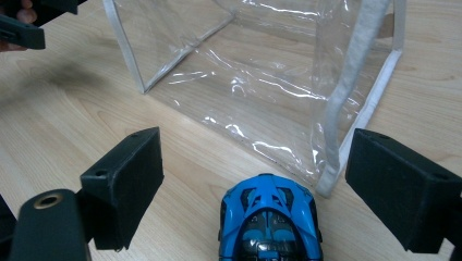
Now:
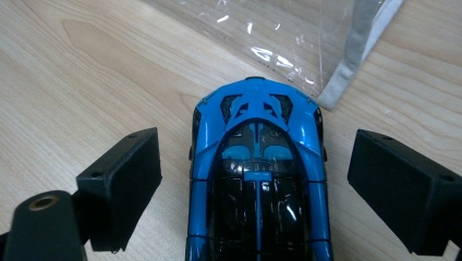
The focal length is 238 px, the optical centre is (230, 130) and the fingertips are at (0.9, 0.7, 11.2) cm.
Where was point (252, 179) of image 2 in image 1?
[265, 256]
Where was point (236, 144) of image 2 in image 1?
[253, 228]
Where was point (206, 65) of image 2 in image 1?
[229, 162]
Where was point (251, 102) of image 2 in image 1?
[263, 194]
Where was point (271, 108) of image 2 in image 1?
[278, 198]
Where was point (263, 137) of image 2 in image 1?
[272, 223]
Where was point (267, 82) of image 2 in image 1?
[274, 177]
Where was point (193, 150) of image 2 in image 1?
[221, 233]
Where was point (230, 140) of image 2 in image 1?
[248, 225]
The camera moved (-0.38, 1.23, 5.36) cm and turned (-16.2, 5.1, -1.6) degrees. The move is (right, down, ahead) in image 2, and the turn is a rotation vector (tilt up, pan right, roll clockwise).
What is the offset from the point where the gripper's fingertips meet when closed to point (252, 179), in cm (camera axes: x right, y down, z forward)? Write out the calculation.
Same point in image 1: (265, 256)
Lens distortion: small
Corrected for the turn = (265, 256) rotated by (16.2, -5.1, 1.6) degrees = (239, 179)
Disparity in x = 239 - 252 = -13 px
Pixels from centre = 239 - 230 = 9 px
Depth = (focal length × move right - pixels from centre × move ahead) / disparity = (238 × (-0.38) - 9 × 5.36) / (-13) = (-90.44 - 48.24) / (-13) = -138.68 / (-13) = 10.7 cm
Right of the camera = (x - centre x) × depth / focal length = (252 - 230) × 10.7 / 238 = 1.0 cm
Down from the camera = (y - centre y) × depth / focal length = (179 - 130) × 10.7 / 238 = 2.2 cm
Offset = (right, down, depth) - fingertips = (1.0, 2.2, 10.7) - (0.9, 0.7, 11.2) = (0.1, 1.5, -0.5) cm
Would closing now pinch that exact spot? maybe
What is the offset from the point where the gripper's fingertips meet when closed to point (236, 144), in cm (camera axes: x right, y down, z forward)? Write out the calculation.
Same point in image 1: (253, 228)
Lens distortion: small, but the point shifts too little to triangulate reliably
Estimated depth ≈ 11.8 cm
Right of the camera = (x - centre x) × depth / focal length = (236 - 230) × 11.8 / 238 = 0.3 cm
Down from the camera = (y - centre y) × depth / focal length = (144 - 130) × 11.8 / 238 = 0.7 cm
Offset = (right, down, depth) - fingertips = (0.3, 0.7, 11.8) - (0.9, 0.7, 11.2) = (-0.6, 0.0, 0.6) cm
Would closing now pinch that exact spot? maybe
